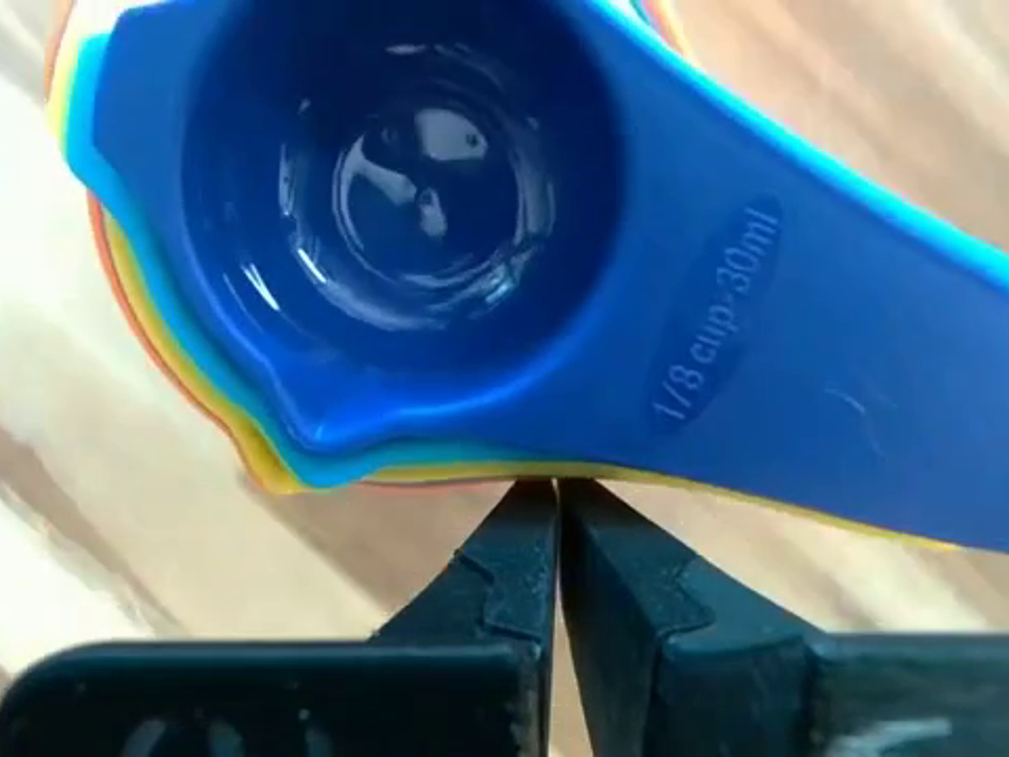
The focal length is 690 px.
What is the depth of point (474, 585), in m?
0.067
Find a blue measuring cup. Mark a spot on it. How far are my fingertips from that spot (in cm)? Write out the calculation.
Where the fingertips would meet: at (561, 497), depth ≈ 10.9 cm
Blue measuring cup: at (442, 272), depth ≈ 10.2 cm
Forward = object depth − fingertip depth = 10.2 − 10.9 = -0.7 cm
Right of the fingertips ≈ -1.8 cm
Down from the fingertips ≈ -3.5 cm
Distance = √(forward² + right² + down²) = √((-0.7)² + (-1.8)² + (-3.5)²) = 4.0 cm
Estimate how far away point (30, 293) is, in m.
0.156
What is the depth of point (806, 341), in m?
0.079
